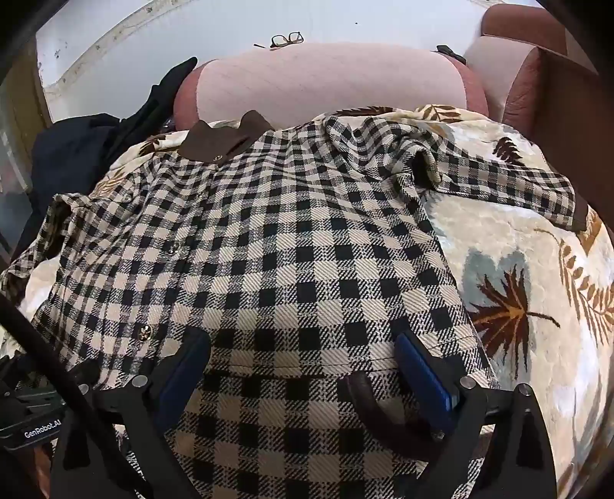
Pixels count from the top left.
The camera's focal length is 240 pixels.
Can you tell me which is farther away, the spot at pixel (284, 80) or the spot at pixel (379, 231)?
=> spot at pixel (284, 80)
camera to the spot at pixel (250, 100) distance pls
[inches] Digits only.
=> 16.3
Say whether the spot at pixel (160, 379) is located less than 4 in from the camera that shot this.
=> Yep
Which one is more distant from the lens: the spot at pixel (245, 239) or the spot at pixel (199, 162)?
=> spot at pixel (199, 162)
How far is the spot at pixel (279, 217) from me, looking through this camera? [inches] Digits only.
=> 7.5
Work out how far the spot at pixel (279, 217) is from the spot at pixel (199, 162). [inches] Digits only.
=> 8.5
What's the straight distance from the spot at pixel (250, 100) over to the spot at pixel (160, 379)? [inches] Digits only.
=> 20.9
